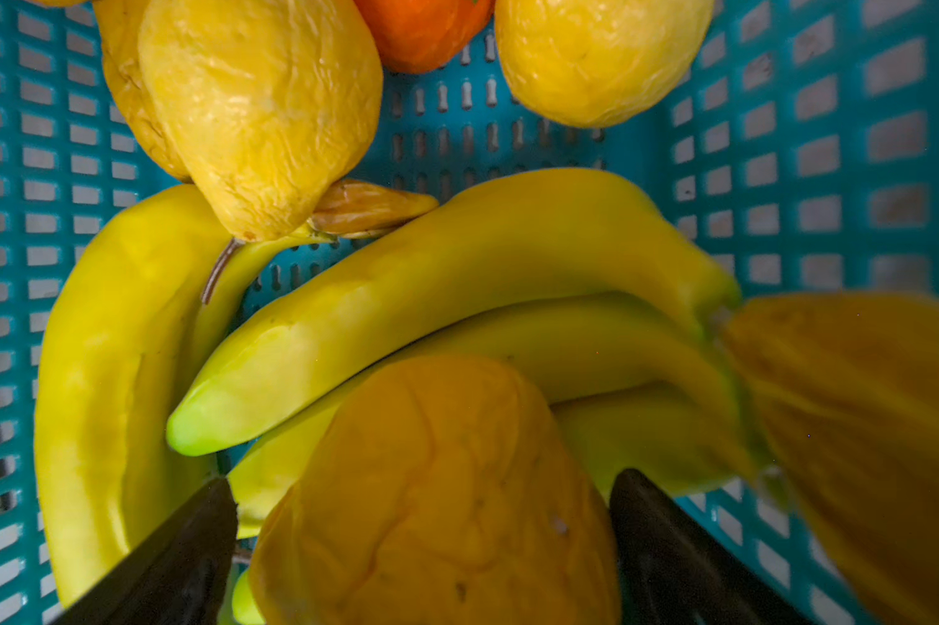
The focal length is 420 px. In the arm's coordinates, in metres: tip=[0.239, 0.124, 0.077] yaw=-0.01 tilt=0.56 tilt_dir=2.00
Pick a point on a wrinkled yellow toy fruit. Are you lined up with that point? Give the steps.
Wrinkled yellow toy fruit: at (437, 535)
Where the gripper would land: (417, 496)
Gap right in the image ~ 0.011 m
Gap up in the image ~ 0.009 m (as if seen from straight overhead; perspective puts the point's pixel below the landing spot)
Image right, in the arm's axes = (cos(yaw), sin(yaw)) = (cos(-0.01), sin(-0.01)) = (1.000, -0.010)
Image up, in the arm's axes = (-sin(yaw), cos(yaw)) = (0.010, 1.000)
Move = gap right * image right + gap up * image up = 0.011 * (1.000, -0.010) + 0.009 * (0.010, 1.000) = (0.011, 0.009) m
Goal = tip + move = (0.239, 0.124) + (0.011, 0.009) = (0.250, 0.133) m
Distance to move = sqrt(0.011**2 + 0.009**2) = 0.014 m
Lined up (within 0.02 m)? 0.014 < 0.02, so yes
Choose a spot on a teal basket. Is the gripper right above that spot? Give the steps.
Teal basket: at (835, 153)
Where the gripper would land: (417, 496)
Gap right in the image ~ 0.081 m
Gap up in the image ~ 0.068 m
Image right, in the arm's axes = (cos(yaw), sin(yaw)) = (cos(-0.01), sin(-0.01)) = (1.000, -0.010)
Image up, in the arm's axes = (-sin(yaw), cos(yaw)) = (0.010, 1.000)
Move = gap right * image right + gap up * image up = 0.081 * (1.000, -0.010) + 0.068 * (0.010, 1.000) = (0.082, 0.067) m
Goal = tip + move = (0.239, 0.124) + (0.082, 0.067) = (0.321, 0.191) m
Distance to move = sqrt(0.082**2 + 0.067**2) = 0.106 m
Lined up (within 0.02 m)? 0.106 >= 0.02, so no
